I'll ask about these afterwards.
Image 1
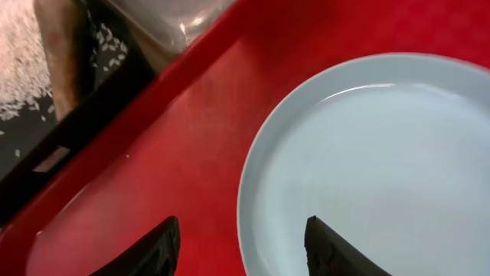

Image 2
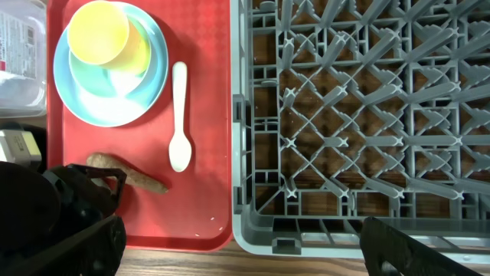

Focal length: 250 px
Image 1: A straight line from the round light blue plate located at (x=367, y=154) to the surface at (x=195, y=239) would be 0.124 metres long.
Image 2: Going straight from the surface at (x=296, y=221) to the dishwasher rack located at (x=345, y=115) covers 0.159 metres.
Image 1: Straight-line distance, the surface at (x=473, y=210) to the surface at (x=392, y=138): 0.058 metres.
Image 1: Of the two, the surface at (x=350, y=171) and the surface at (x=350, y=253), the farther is the surface at (x=350, y=171).
